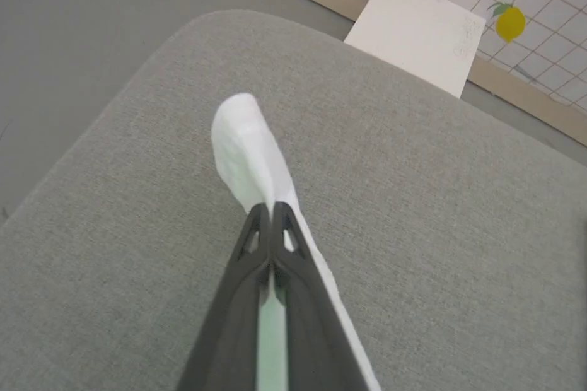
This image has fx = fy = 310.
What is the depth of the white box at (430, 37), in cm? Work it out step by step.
Physical size ≈ 22.4 cm
Opposite edges: (365, 5), (473, 58)
Size in the image = sqrt((473 - 365)^2 + (58 - 5)^2) = 120 px
Distance = focal length * physical size / size in the image = 310 * 22.4 / 120 = 57.9 cm
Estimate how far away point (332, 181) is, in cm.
22.1
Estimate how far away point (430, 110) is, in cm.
25.6
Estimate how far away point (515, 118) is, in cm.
68.0
